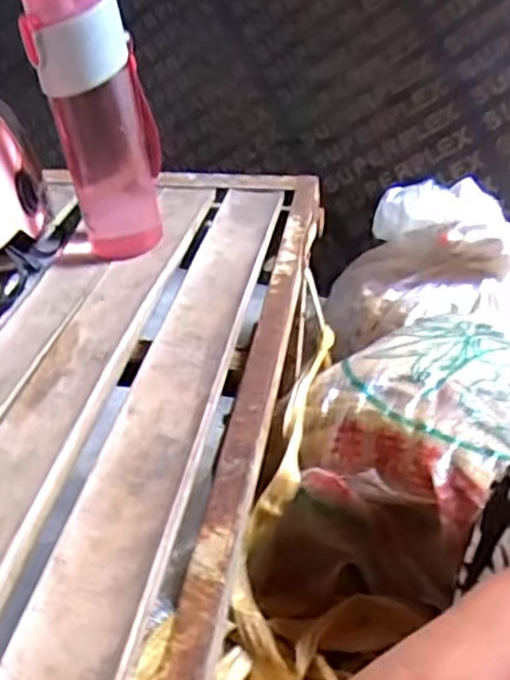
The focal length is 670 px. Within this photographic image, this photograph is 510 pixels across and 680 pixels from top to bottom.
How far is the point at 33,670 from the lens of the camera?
1.007ft

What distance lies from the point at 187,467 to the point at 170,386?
79 millimetres

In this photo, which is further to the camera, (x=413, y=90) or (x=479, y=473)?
(x=413, y=90)

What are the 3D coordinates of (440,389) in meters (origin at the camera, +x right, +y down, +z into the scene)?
(0.166, 0.044, 0.609)

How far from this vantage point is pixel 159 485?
0.392 m

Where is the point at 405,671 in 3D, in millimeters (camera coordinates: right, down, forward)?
(44, 98, 204)

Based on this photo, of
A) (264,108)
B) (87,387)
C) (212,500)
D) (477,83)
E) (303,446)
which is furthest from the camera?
(264,108)

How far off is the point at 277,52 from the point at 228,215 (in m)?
0.701

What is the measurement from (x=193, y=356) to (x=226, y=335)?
1.31 inches

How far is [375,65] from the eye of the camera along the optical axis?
1194 millimetres

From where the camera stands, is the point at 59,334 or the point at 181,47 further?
the point at 181,47

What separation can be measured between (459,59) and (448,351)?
0.715m

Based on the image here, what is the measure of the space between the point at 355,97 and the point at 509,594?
1.126 m

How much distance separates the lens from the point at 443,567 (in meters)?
0.538

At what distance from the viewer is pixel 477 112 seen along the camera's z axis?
1151 mm

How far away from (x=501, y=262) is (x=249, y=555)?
608mm

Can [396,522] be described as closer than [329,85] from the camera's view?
Yes

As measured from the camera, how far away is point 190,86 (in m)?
1.332

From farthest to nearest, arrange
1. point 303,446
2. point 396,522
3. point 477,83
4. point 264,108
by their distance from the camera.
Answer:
1. point 264,108
2. point 477,83
3. point 303,446
4. point 396,522

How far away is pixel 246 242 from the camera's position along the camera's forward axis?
629 mm

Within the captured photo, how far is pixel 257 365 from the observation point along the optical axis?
0.480m

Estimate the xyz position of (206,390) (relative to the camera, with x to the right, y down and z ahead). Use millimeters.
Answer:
(-32, 34, 444)

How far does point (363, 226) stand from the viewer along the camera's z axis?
1268 mm
